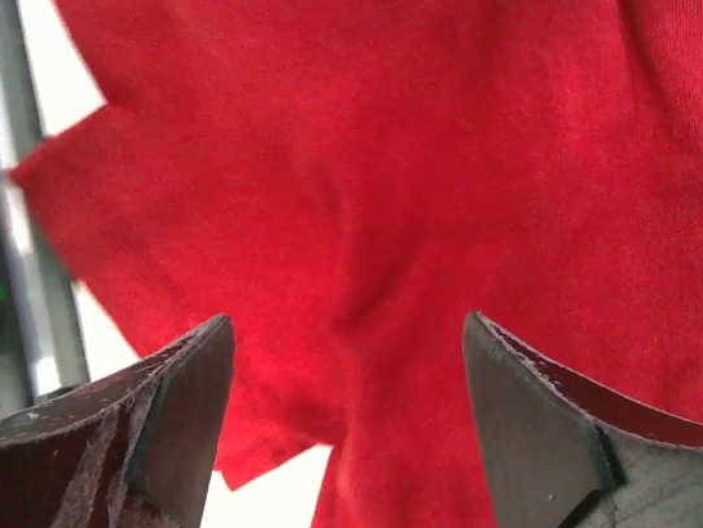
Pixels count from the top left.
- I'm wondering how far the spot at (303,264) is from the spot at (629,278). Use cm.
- 12.0 cm
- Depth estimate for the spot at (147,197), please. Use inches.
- 8.9 in
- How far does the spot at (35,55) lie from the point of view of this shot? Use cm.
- 24.5 cm
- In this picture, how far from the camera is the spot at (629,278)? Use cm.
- 15.7 cm
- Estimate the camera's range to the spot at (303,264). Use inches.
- 8.2 in
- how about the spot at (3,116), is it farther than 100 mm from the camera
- yes
